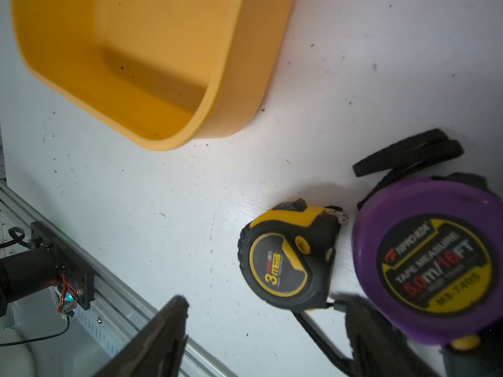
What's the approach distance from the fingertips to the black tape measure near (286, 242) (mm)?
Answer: About 31 millimetres, forward only.
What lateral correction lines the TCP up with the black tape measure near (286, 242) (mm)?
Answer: Around 13 millimetres to the right.
